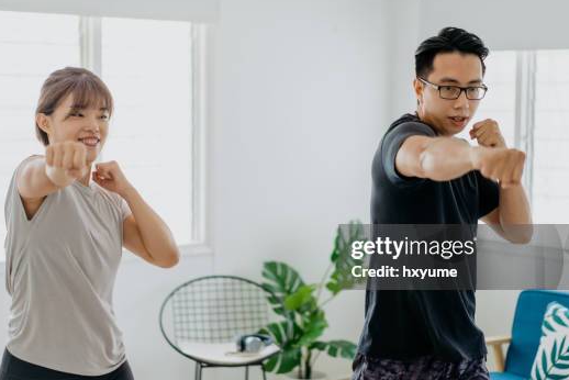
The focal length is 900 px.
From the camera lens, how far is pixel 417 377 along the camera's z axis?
6.73ft

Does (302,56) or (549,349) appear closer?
(549,349)

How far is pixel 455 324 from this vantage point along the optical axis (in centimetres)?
207

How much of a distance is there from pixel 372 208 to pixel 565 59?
7.74ft

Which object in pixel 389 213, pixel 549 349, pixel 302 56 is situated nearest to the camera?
pixel 389 213

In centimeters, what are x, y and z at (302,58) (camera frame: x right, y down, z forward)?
(9, -66, 451)

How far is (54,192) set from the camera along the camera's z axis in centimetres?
204

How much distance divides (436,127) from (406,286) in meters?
0.37

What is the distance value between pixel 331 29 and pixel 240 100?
674 mm

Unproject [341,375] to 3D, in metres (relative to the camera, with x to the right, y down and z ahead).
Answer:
(0.30, 0.99, 4.83)

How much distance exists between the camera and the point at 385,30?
4.84 metres

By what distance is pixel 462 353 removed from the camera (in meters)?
2.06

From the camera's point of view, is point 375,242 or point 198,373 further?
point 198,373

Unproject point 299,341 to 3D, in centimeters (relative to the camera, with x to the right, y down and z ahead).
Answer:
(7, 69, 416)

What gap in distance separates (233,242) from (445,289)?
2.35 metres

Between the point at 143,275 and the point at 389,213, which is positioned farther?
the point at 143,275

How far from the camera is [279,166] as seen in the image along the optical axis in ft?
14.7

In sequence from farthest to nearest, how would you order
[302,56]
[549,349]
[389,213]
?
1. [302,56]
2. [549,349]
3. [389,213]

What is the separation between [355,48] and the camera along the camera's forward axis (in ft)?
15.5

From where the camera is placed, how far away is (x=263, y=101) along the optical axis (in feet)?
14.4

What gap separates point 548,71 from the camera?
4.15 meters

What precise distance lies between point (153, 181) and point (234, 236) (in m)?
0.51

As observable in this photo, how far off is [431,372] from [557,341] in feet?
5.80
